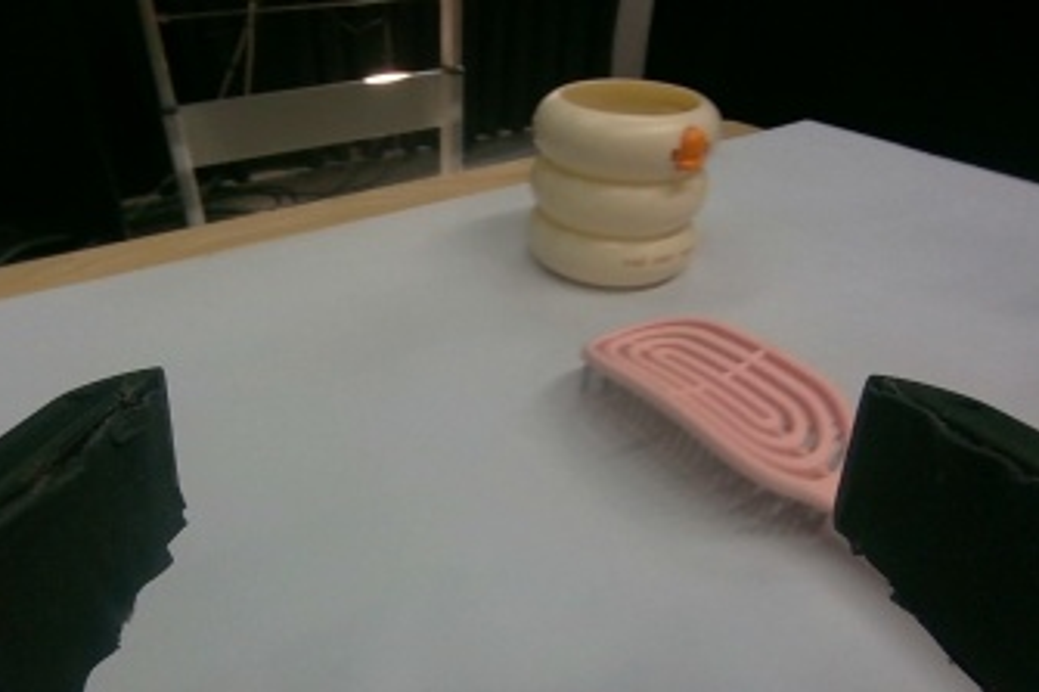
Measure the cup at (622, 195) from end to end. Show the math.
Real size: about 12.8 cm
Edges: (617, 287), (629, 80)
Size in the image = sqrt((629 - 617)^2 + (287 - 80)^2) = 207 px
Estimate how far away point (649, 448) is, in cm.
28.8
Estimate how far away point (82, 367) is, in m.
0.34
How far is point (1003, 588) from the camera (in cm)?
6.8
